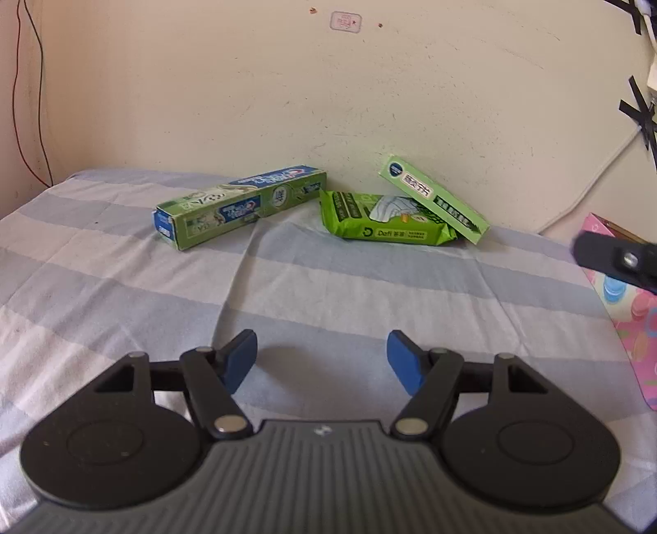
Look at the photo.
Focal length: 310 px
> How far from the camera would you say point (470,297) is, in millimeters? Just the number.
226
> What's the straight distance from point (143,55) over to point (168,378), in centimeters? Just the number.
42.5
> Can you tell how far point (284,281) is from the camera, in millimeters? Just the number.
217
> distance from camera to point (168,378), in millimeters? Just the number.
85
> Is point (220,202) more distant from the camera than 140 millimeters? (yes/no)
Yes.
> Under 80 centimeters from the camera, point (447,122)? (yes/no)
Yes.
